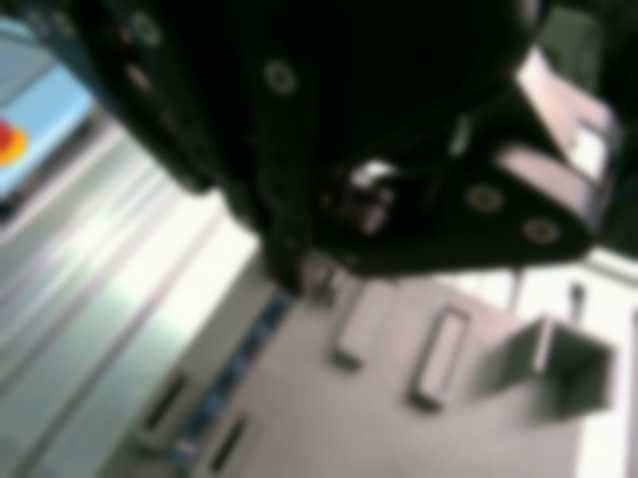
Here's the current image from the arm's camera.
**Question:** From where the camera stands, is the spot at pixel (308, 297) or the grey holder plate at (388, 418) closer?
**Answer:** The grey holder plate at (388, 418).

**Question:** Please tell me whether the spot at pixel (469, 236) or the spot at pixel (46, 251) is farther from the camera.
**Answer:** The spot at pixel (46, 251).

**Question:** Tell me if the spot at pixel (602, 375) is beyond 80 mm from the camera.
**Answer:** Yes.

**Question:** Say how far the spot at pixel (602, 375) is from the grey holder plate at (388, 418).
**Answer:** 105 mm.

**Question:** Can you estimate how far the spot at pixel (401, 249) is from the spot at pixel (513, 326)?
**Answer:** 174 mm.

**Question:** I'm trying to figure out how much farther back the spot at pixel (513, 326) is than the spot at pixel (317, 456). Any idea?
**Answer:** 40 mm.

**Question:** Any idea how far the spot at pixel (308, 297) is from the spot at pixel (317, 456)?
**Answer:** 86 mm.

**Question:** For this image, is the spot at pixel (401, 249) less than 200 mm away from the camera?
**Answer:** Yes.

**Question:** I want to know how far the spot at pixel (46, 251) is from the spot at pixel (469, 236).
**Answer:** 273 mm.

